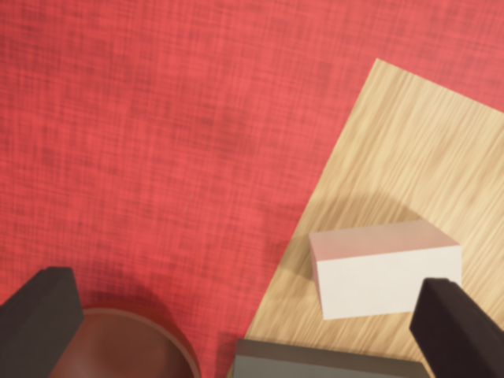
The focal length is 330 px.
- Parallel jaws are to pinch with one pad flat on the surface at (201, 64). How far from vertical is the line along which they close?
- around 0 deg
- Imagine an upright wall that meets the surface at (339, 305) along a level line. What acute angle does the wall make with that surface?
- around 90 deg
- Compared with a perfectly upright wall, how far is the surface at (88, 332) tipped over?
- around 61 deg
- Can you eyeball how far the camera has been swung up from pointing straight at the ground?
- around 15 deg
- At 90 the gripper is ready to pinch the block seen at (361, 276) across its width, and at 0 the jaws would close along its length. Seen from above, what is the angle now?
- around 10 deg
